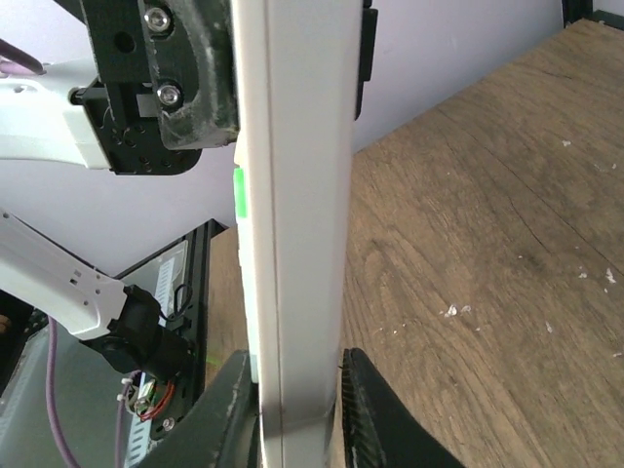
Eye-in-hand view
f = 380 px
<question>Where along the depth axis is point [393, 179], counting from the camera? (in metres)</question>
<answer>0.562 metres</answer>
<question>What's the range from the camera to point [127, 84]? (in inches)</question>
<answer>5.5 inches</answer>
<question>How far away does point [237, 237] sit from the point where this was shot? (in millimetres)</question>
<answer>685 millimetres</answer>
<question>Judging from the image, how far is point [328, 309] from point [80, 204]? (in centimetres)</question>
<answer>78.7 centimetres</answer>
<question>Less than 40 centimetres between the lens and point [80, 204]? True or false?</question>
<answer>false</answer>
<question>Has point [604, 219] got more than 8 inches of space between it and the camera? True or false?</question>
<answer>true</answer>
